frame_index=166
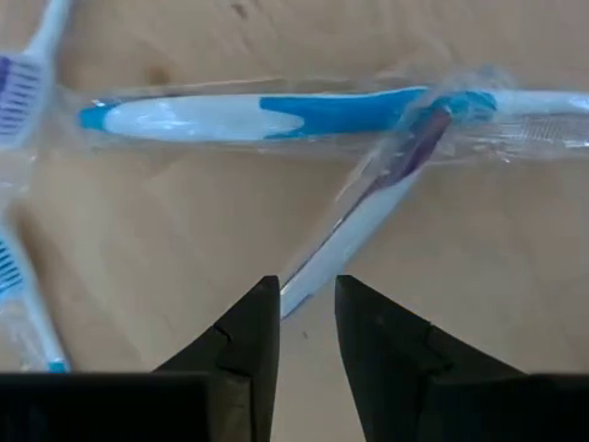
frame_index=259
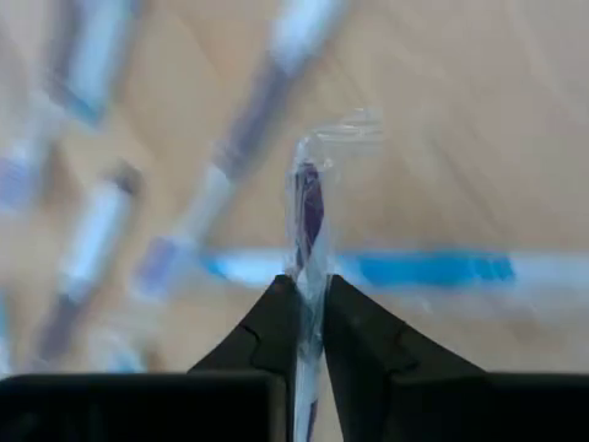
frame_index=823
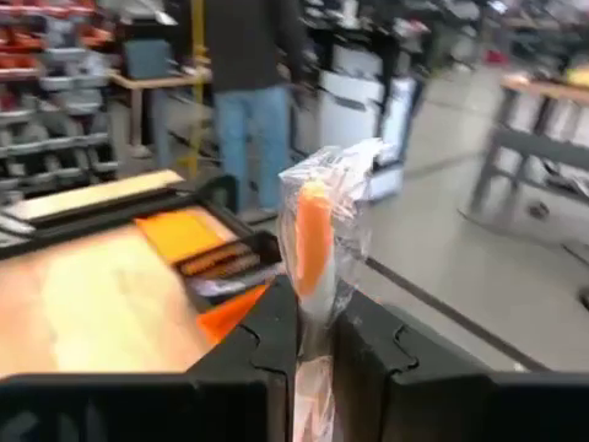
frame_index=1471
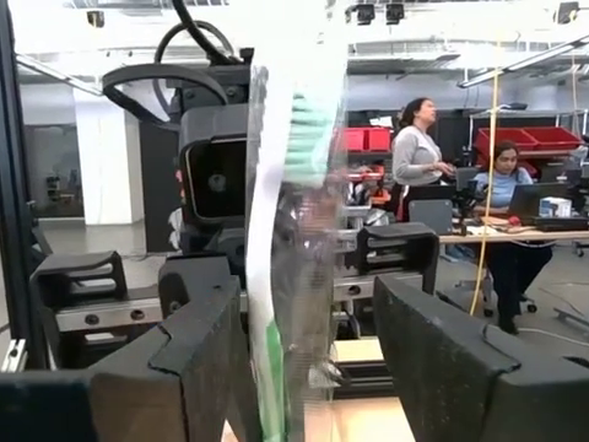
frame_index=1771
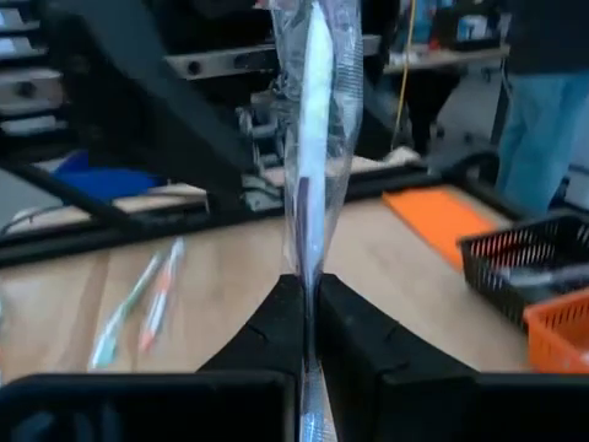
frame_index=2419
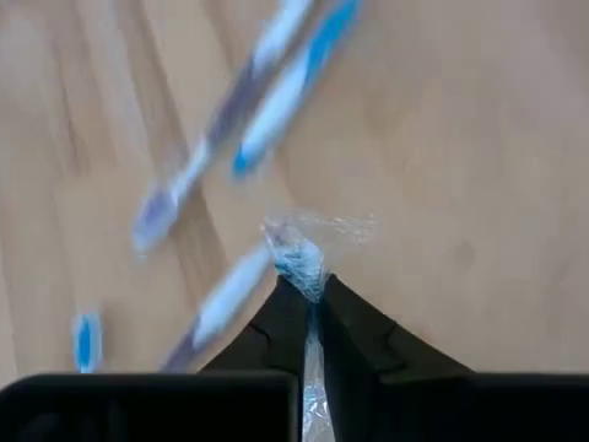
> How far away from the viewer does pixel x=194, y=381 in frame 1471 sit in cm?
Close to 6.1 centimeters.
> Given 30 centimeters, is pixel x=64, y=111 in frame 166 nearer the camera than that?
yes
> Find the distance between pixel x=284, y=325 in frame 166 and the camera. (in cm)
13.5 centimeters.
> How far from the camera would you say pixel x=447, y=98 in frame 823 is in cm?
Roughly 497.1 centimeters from the viewpoint.
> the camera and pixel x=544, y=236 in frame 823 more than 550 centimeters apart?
no
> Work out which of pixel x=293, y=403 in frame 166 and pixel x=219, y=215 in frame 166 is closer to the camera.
Pixel x=219, y=215 in frame 166 is nearer.
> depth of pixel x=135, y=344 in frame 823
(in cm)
Pixel x=135, y=344 in frame 823 sits about 44.1 centimeters away.
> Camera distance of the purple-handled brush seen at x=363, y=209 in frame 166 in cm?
Maybe 11.5 centimeters.
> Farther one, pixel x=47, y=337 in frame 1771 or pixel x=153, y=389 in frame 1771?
Pixel x=47, y=337 in frame 1771 is deeper.
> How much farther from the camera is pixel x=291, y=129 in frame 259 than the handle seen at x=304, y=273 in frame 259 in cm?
Close to 8.0 centimeters.
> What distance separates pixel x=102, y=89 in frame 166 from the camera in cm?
Close to 11.6 centimeters.
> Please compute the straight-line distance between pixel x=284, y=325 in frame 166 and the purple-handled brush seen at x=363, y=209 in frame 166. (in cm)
Roughly 5.0 centimeters.
